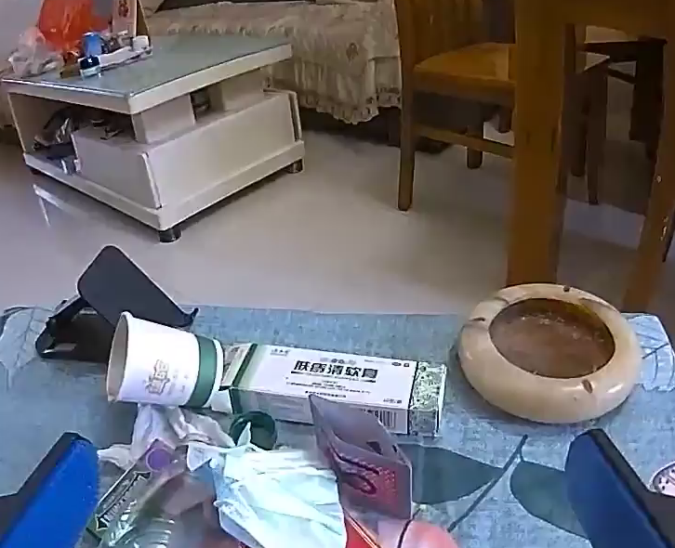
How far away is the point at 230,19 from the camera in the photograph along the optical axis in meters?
2.407

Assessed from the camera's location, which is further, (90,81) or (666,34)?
(90,81)

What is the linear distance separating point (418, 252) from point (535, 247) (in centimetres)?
36.9

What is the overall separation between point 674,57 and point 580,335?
566 mm

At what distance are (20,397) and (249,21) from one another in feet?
7.251

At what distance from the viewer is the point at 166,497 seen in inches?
13.07

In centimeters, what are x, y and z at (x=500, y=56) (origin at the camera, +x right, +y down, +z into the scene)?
(43.5, -57.8, 139.4)

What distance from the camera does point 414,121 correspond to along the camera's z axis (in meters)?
1.443

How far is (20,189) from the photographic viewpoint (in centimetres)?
211.0

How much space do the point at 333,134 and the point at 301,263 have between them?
2.852ft

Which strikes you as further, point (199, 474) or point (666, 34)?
point (666, 34)

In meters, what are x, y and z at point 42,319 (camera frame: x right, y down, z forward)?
(-0.292, 0.046, 0.511)

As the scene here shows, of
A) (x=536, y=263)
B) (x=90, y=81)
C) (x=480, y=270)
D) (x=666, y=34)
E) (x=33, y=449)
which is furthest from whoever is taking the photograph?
(x=90, y=81)

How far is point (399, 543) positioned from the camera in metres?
0.303

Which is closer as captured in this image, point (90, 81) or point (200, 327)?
point (200, 327)

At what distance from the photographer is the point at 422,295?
4.183 feet

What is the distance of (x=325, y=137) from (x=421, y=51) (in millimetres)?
788

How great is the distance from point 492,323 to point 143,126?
132.6cm

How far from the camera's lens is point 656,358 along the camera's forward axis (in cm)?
40.1

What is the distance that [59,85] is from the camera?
1604 mm

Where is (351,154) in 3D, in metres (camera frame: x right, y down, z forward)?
(0.051, -0.418, 1.972)

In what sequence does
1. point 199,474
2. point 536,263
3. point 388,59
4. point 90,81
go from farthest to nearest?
point 388,59 > point 90,81 > point 536,263 > point 199,474

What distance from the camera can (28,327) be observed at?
50.3cm
